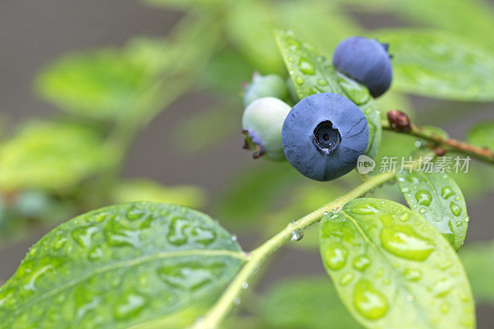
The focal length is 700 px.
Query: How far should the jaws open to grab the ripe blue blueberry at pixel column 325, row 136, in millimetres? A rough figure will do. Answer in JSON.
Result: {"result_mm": 14}
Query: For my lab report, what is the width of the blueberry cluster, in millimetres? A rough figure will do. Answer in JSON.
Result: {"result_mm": 27}
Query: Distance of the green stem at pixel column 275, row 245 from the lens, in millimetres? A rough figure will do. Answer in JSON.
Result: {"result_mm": 106}
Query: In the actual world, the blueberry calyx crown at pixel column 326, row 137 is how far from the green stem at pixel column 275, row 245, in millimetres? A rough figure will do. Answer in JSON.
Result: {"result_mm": 21}
